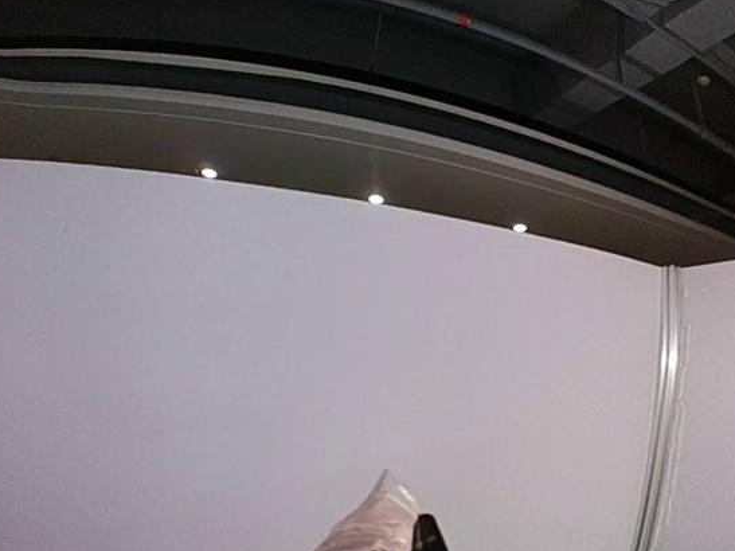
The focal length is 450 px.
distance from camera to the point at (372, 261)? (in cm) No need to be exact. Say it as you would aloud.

sixty-two centimetres

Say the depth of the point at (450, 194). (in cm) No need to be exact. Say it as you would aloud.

three hundred twenty-one centimetres

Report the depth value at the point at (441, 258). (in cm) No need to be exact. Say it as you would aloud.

sixty-four centimetres

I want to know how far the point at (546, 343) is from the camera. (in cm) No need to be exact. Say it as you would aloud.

sixty-seven centimetres

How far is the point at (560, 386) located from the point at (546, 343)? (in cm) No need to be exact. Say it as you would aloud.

eight centimetres

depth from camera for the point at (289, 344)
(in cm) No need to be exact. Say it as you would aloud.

fifty-seven centimetres

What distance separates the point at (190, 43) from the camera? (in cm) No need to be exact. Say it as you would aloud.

two hundred twenty centimetres

